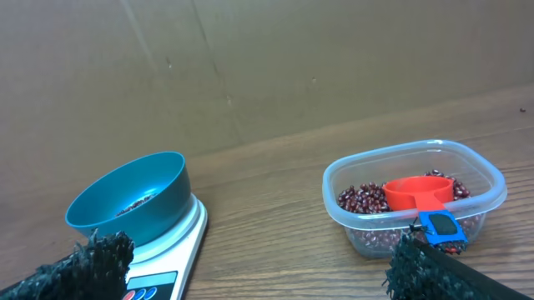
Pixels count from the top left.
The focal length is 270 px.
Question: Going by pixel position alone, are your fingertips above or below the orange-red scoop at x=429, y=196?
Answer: Below

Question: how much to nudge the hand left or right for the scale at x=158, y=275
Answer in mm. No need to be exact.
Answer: Left: 128 millimetres

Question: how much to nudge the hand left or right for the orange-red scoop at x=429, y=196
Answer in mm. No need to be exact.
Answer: Right: 147 millimetres

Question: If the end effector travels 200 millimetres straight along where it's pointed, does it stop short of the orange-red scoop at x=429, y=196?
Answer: No

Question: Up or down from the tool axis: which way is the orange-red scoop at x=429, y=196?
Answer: Down

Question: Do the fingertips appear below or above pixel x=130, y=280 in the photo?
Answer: Above

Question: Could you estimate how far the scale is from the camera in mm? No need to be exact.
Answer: ~322 millimetres

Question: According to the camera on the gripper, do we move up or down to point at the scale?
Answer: Down

